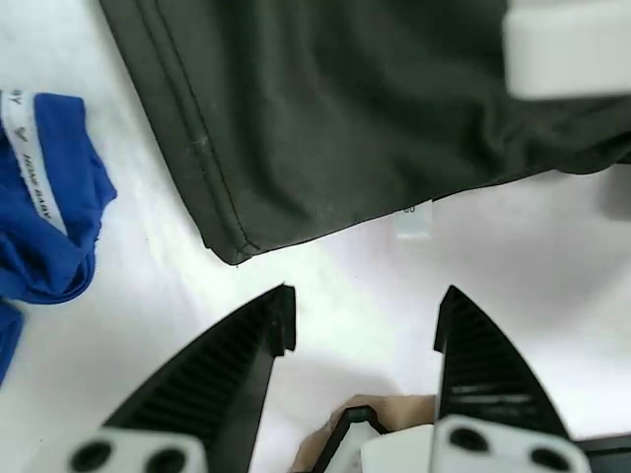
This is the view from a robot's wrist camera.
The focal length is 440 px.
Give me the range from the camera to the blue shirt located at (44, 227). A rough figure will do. approximately 18 cm
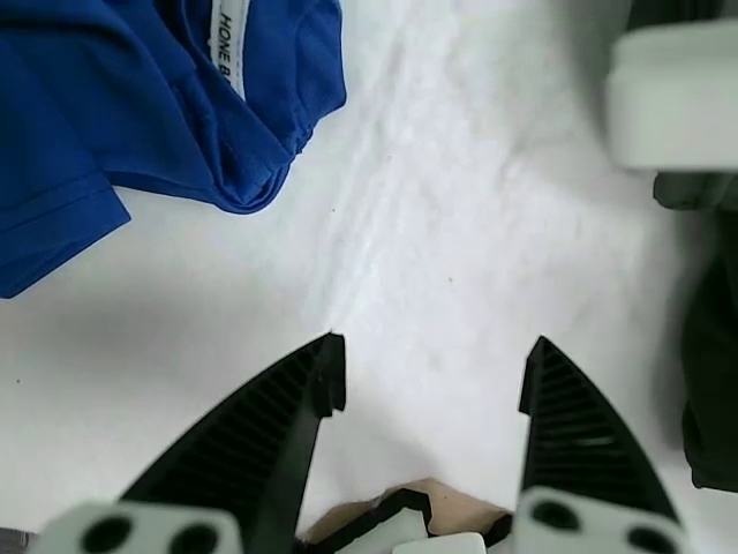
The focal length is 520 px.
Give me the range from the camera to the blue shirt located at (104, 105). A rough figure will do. approximately 16 cm
